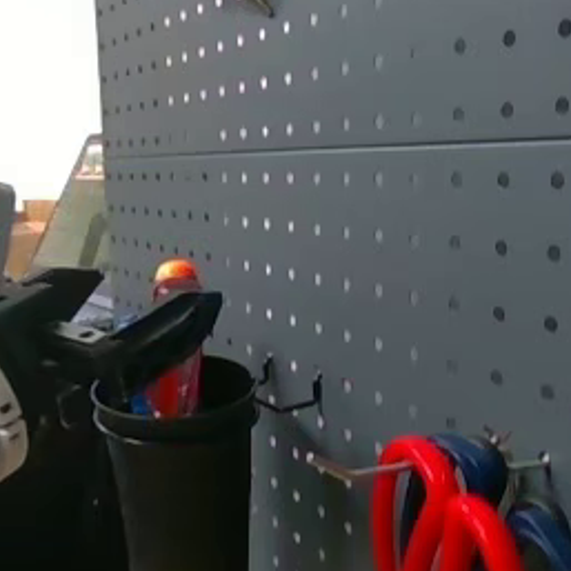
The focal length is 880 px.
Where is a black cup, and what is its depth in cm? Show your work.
Pixel: (181, 465)
Edges: (122, 504), (249, 474)
Size in pixels = sqrt((249 - 122)^2 + (504 - 474)^2) = 130 px
Real size: about 6.4 cm
Distance from the camera = focal length * real size / size in pixels = 880 * 6.4 / 130 = 43.3 cm
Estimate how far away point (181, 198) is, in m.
0.541
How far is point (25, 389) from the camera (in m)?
0.323
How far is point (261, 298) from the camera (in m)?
0.462
